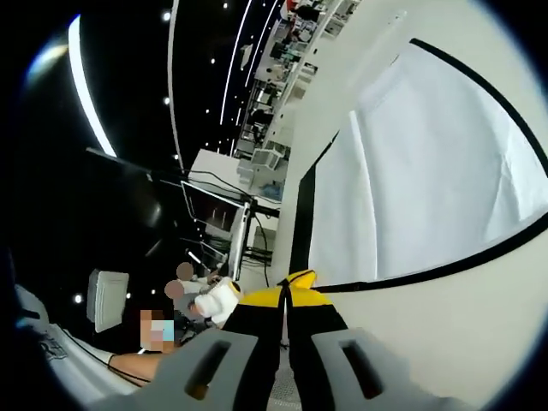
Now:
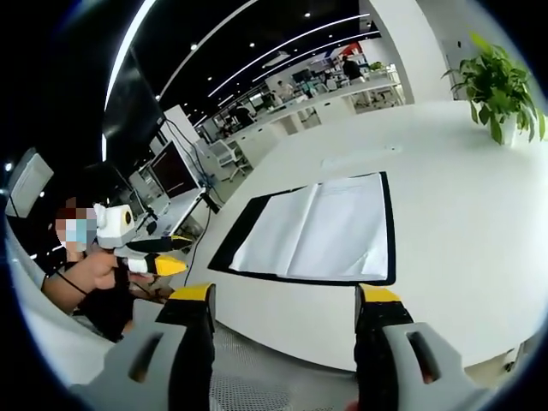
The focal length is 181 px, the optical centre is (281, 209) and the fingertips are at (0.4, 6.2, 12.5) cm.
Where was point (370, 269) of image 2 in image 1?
[529, 200]
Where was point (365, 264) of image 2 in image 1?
[515, 190]
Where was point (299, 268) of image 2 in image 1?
[395, 257]
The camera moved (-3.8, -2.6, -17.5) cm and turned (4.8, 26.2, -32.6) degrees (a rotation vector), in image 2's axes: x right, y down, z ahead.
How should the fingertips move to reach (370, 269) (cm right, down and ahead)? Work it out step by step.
Match in image 1: (529, 200)
Lens distortion: too large to triangulate
Estimated depth: about 25.6 cm
Right of the camera: about 14.3 cm
Down from the camera: about 9.8 cm
From the fingertips = (right, down, depth) - fingertips = (14.3, 9.8, 25.6) - (0.4, 6.2, 12.5) = (13.9, 3.6, 13.1) cm
Is that point where the fingertips would close? no
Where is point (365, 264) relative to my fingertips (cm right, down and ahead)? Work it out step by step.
Match in image 1: (515, 190)
Lens distortion: too large to triangulate
Estimated depth: about 26.8 cm
Right of the camera: about 13.9 cm
Down from the camera: about 9.1 cm
From the fingertips = (right, down, depth) - fingertips = (13.9, 9.1, 26.8) - (0.4, 6.2, 12.5) = (13.5, 2.9, 14.3) cm
Is that point where the fingertips would close? no
